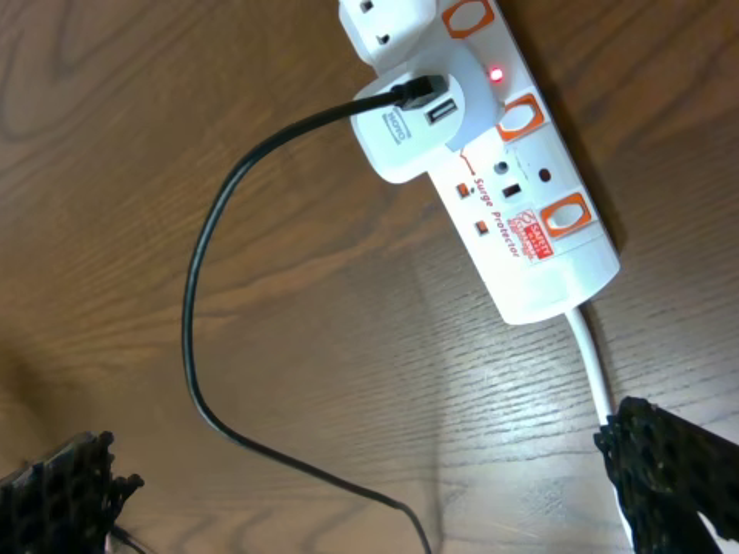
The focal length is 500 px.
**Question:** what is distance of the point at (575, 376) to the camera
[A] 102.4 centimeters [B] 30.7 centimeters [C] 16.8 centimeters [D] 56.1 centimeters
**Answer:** [B]

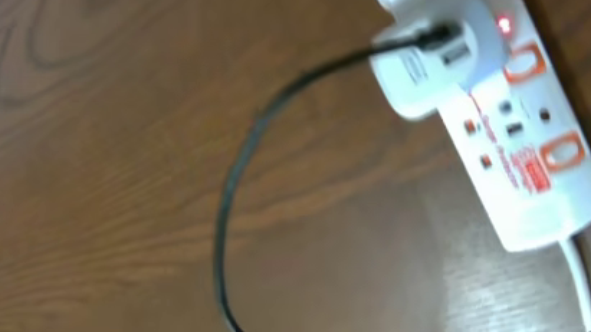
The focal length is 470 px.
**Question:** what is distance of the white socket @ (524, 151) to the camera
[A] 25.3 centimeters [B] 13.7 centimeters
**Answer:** [A]

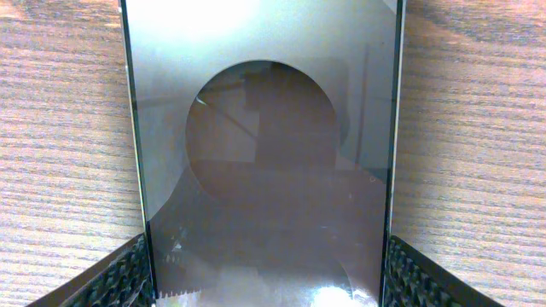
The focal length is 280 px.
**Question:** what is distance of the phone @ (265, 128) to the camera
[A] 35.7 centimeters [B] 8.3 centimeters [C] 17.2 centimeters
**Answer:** [B]

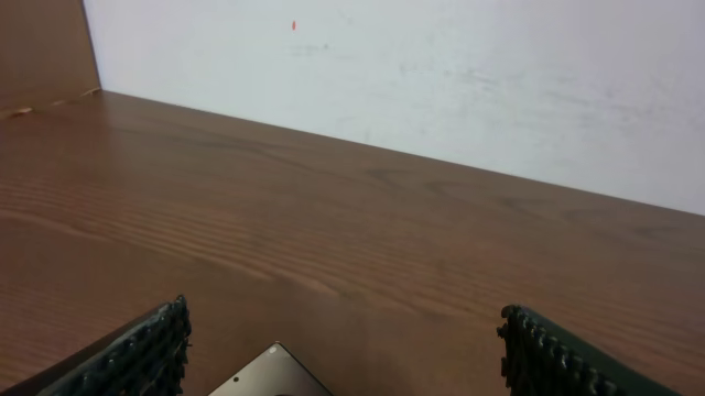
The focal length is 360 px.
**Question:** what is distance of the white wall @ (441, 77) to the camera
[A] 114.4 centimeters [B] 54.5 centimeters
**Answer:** [B]

